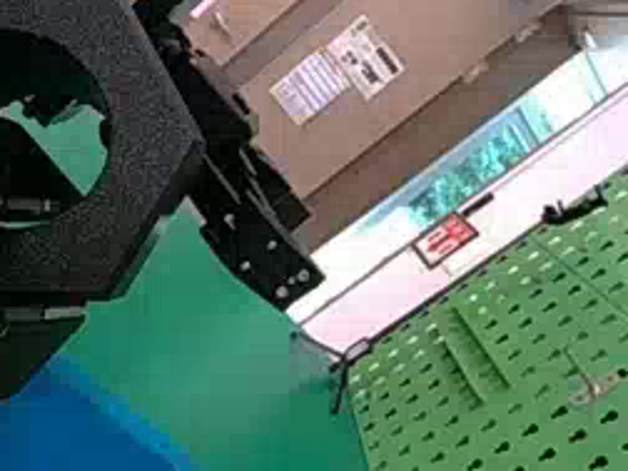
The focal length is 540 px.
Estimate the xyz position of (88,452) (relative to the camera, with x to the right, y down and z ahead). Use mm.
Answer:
(-141, 135, 325)

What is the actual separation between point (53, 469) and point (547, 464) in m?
0.657

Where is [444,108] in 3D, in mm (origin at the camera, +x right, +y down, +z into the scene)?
(592, -575, 2483)

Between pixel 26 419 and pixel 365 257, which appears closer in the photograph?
pixel 26 419

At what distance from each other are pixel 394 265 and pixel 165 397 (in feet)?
4.013

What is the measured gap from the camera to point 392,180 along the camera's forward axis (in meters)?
2.534

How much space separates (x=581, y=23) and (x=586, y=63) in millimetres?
214

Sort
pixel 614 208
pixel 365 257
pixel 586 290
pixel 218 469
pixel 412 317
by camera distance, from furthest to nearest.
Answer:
pixel 365 257
pixel 412 317
pixel 614 208
pixel 586 290
pixel 218 469

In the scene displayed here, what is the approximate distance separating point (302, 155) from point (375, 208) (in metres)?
0.422

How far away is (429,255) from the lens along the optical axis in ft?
5.194

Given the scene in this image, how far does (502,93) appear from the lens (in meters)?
2.487

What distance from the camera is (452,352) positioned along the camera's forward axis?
100.4cm

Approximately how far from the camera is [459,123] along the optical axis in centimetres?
250.3

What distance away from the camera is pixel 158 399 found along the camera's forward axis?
22.43 inches

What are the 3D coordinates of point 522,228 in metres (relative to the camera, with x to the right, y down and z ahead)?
(0.536, -0.018, 1.402)

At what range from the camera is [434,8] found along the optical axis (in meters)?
2.383

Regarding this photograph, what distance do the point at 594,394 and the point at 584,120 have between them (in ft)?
3.435

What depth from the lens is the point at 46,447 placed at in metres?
0.321

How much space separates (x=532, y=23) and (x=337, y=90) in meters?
0.909

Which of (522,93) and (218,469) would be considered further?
(522,93)

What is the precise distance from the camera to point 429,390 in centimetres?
98.0

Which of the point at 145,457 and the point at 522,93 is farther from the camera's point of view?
the point at 522,93

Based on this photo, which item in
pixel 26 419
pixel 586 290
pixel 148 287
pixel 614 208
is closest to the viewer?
pixel 26 419
